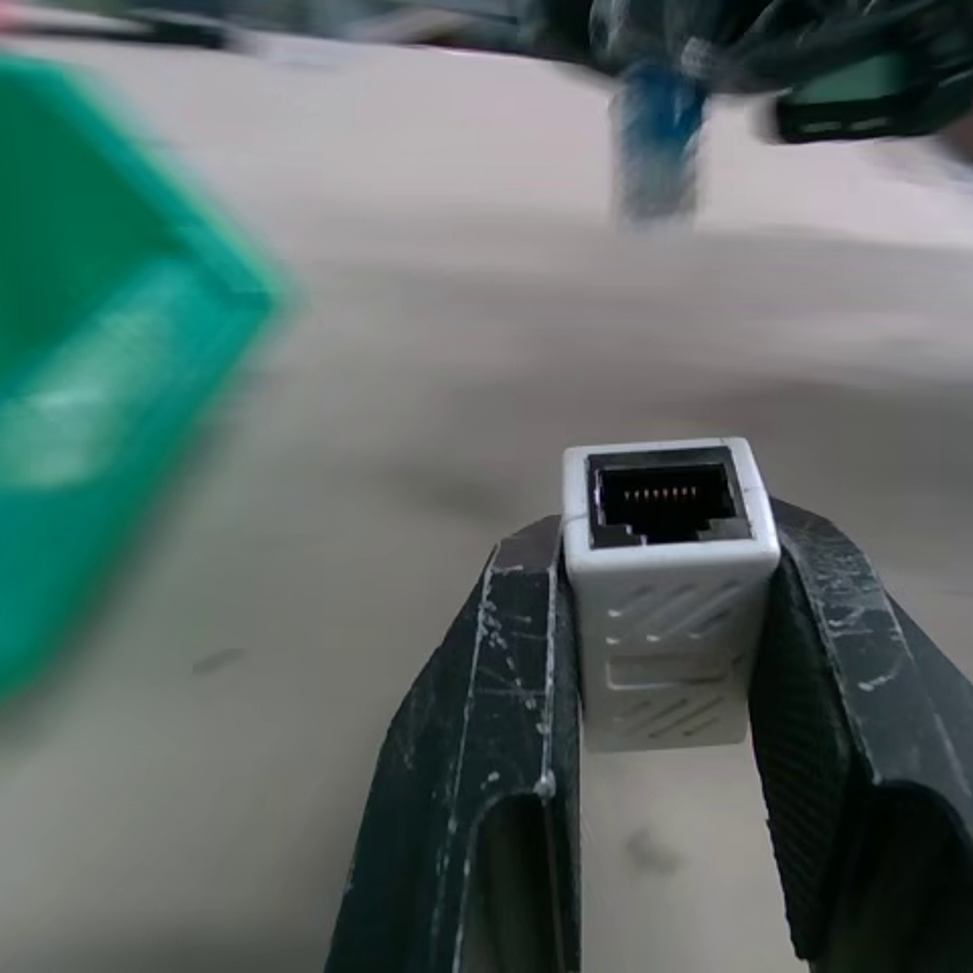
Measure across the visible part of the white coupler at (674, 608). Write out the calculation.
True size ≈ 3.6 cm
Opposite edges: (664, 443), (684, 746)
Size in pixels = √((684 - 664)² + (746 - 443)²) = 304 px
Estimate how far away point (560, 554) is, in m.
0.08
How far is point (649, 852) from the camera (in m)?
0.10
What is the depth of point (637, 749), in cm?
9.5
